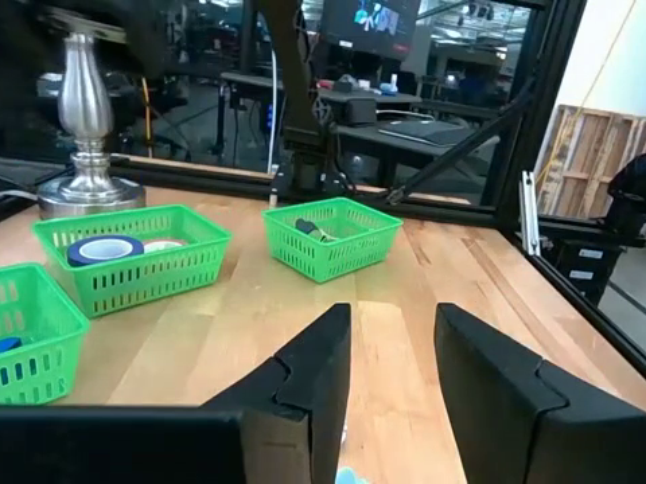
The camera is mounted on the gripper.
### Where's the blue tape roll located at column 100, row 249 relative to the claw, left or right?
left

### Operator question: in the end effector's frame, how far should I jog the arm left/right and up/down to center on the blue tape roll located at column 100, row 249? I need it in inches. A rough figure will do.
left 10, down 3

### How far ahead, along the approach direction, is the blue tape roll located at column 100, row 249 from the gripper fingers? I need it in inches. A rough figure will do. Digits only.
11

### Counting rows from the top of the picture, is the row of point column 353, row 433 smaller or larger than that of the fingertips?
larger

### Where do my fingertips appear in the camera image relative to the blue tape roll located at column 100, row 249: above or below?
below

